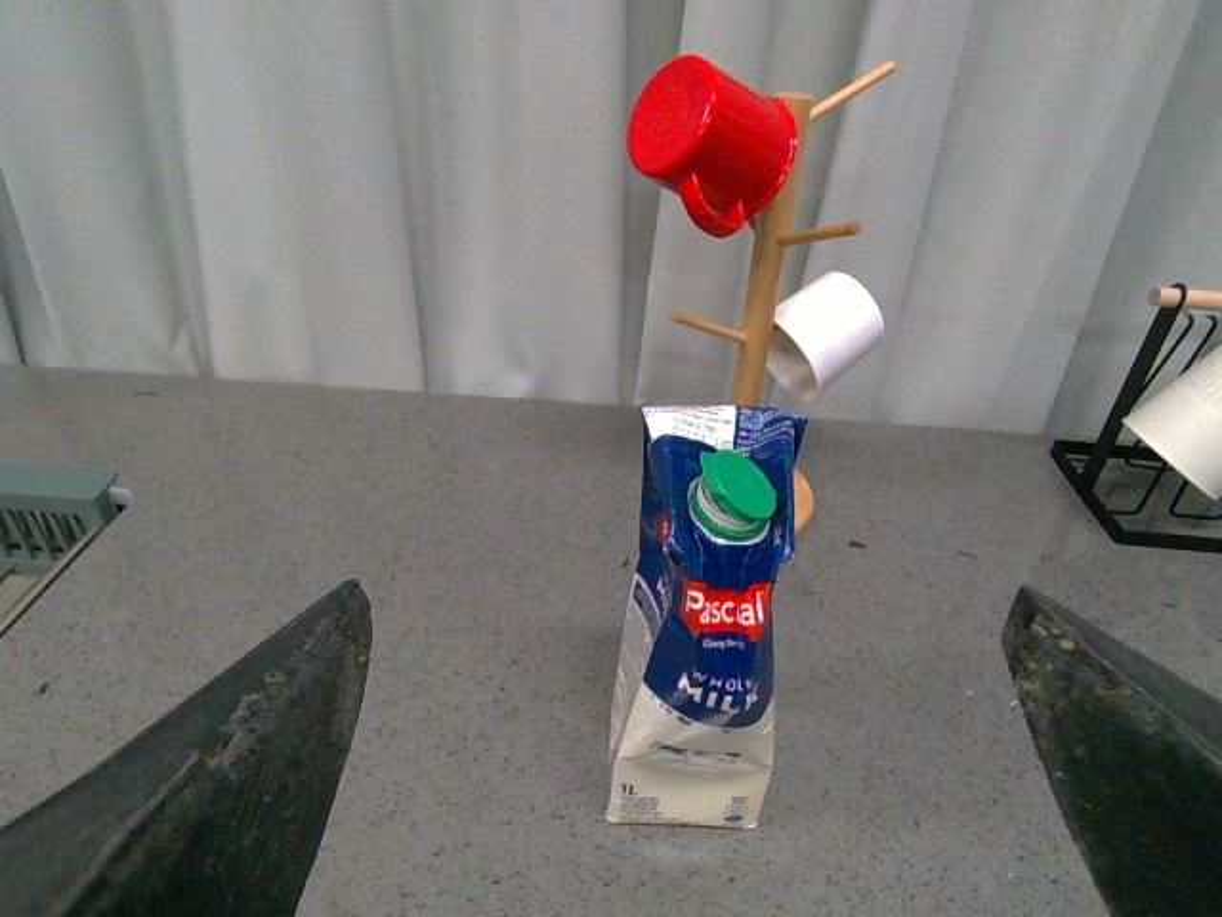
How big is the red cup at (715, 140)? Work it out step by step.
Physical span ≈ 9.3 cm
Edge pixels: (652, 79), (774, 197)
Apparent span = √((774 − 652)² + (197 − 79)²) = 170 px
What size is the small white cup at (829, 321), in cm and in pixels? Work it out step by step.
Physical span ≈ 8.9 cm
Edge pixels: (771, 373), (866, 290)
Apparent span = √((866 − 771)² + (373 − 290)²) = 126 px
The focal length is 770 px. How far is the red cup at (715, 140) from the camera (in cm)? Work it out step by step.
Depth = focal length × physical span / apparent span = 770 × 9.3 / 170 = 42.1 cm
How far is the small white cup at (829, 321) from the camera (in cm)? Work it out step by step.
Depth = focal length × physical span / apparent span = 770 × 8.9 / 126 = 54.4 cm
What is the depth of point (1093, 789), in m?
0.084
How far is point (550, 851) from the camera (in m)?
0.356
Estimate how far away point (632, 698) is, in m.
0.331
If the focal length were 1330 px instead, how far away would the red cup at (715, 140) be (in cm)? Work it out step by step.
Depth = focal length × physical span / apparent span = 1330 × 9.3 / 170 = 72.8 cm
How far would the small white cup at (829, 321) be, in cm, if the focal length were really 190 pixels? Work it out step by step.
Depth = focal length × physical span / apparent span = 190 × 8.9 / 126 = 13.4 cm
